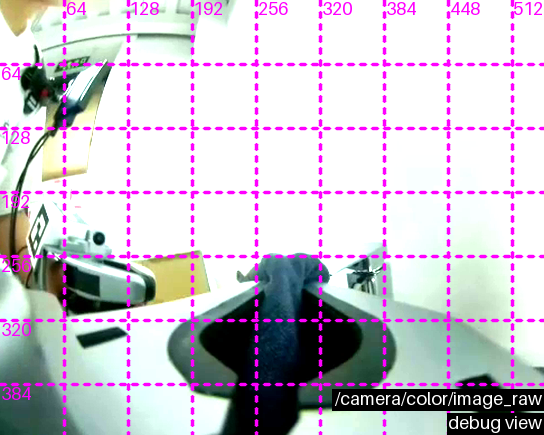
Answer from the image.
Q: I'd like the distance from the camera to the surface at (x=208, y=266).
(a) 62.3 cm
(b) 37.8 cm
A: a
